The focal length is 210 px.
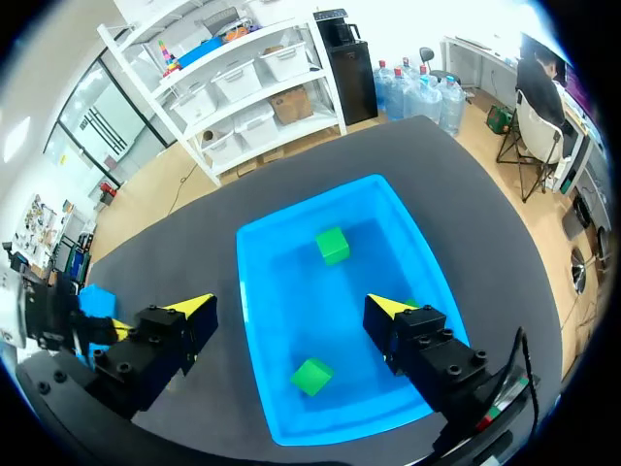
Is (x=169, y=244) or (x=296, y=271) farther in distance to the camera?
(x=169, y=244)

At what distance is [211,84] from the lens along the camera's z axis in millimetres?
1057

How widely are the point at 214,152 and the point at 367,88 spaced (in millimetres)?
1247

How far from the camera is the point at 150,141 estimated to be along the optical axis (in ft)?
8.278

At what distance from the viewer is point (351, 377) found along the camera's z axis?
16.4cm

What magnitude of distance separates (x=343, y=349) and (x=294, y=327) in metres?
0.060

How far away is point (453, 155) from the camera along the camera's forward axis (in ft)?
0.844

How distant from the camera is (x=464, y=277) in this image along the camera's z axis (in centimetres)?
17.5

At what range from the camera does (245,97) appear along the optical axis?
1.104 meters

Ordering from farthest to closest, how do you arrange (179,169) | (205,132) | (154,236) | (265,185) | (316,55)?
(179,169)
(205,132)
(316,55)
(154,236)
(265,185)

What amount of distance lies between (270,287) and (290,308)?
0.034 meters

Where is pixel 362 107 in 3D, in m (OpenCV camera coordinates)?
(0.499, -0.941, 1.358)

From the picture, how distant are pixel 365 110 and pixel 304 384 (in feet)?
5.625

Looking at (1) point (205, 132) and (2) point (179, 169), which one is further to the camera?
(2) point (179, 169)

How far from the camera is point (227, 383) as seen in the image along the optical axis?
0.644 feet

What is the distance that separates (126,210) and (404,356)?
10.947 ft

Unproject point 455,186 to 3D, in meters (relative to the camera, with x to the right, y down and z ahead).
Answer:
(0.229, -0.059, 0.232)

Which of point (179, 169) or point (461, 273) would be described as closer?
point (461, 273)

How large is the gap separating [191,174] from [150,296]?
1881mm

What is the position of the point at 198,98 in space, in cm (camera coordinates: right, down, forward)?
(-64.5, -82.8, 101.4)

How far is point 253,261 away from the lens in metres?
0.224

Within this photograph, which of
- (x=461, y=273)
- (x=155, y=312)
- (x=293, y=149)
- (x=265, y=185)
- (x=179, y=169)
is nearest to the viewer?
(x=155, y=312)

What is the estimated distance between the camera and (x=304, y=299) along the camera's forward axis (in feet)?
0.733
